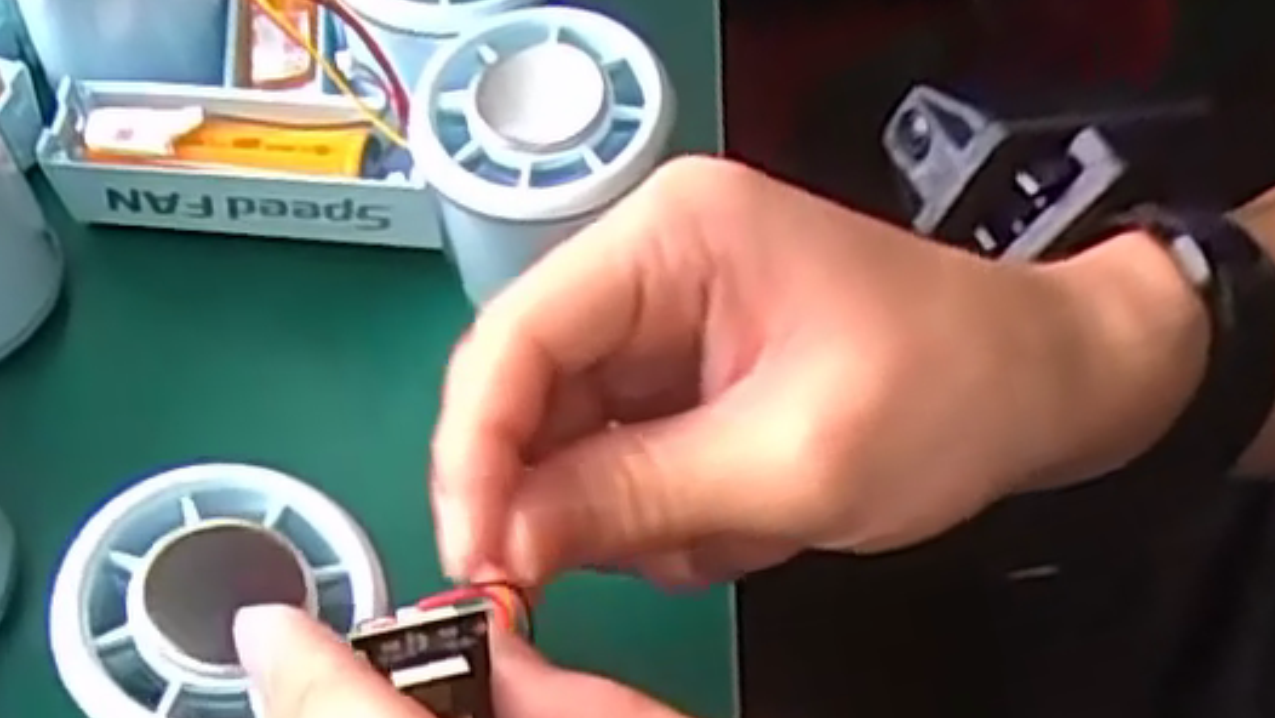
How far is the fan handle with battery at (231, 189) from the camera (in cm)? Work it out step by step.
Endpoints: (39, 153), (422, 182)
Actual size ≈ 9.5 cm
Apparent size = √((422 − 39)² + (182 − 153)²) = 384 px
Focal length ≈ 1450 px
Depth = focal length × actual size / apparent size = 1450 × 9.5 / 384 = 35.9 cm
